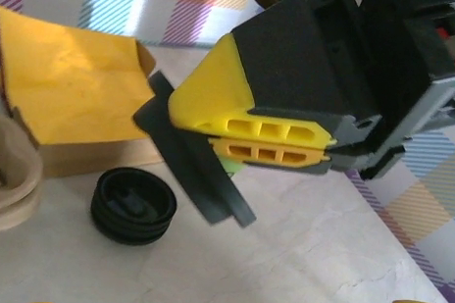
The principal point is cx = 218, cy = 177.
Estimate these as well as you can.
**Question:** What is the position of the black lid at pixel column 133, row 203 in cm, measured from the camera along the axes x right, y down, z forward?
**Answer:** [-9.5, 2.9, 43.1]

